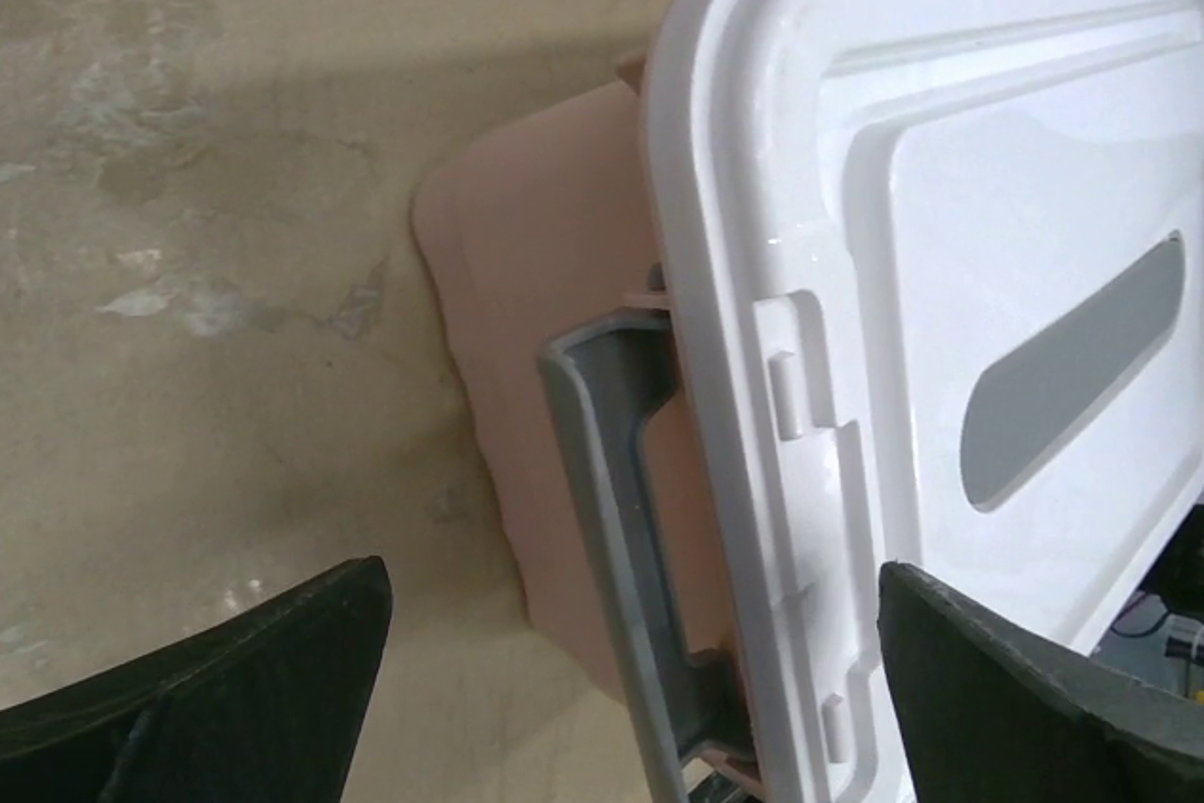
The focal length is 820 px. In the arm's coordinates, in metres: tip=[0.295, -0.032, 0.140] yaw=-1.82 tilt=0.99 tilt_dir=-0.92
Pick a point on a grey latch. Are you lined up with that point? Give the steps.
Grey latch: pixel (607, 362)
Where the gripper would land, going straight down: (630, 576)
Offset right in the image ~ -0.005 m
Offset up in the image ~ 0.038 m
Image right, in the arm's axes = (cos(yaw), sin(yaw)) = (cos(-1.82), sin(-1.82)) = (-0.247, -0.969)
Image up, in the arm's axes = (-sin(yaw), cos(yaw)) = (0.969, -0.247)
Move = offset right * image right + offset up * image up = -0.005 * (-0.247, -0.969) + 0.038 * (0.969, -0.247) = (0.038, -0.005) m
Goal = tip + move = (0.295, -0.032) + (0.038, -0.005) = (0.333, -0.037) m
Length of the move = sqrt(0.038**2 + (-0.005)**2) = 0.038 m
Lined up (within 0.02 m)? 0.038 >= 0.02, so no
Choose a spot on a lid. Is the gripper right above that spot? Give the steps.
Lid: pixel (936, 141)
Where the gripper would land, going straight down: (630, 576)
Offset right in the image ~ 0.053 m
Offset up in the image ~ 0.081 m
Image right, in the arm's axes = (cos(yaw), sin(yaw)) = (cos(-1.82), sin(-1.82)) = (-0.247, -0.969)
Image up, in the arm's axes = (-sin(yaw), cos(yaw)) = (0.969, -0.247)
Move = offset right * image right + offset up * image up = 0.053 * (-0.247, -0.969) + 0.081 * (0.969, -0.247) = (0.065, -0.071) m
Goal = tip + move = (0.295, -0.032) + (0.065, -0.071) = (0.360, -0.103) m
Length of the move = sqrt(0.065**2 + (-0.071)**2) = 0.096 m
Lined up (within 0.02 m)? 0.096 >= 0.02, so no
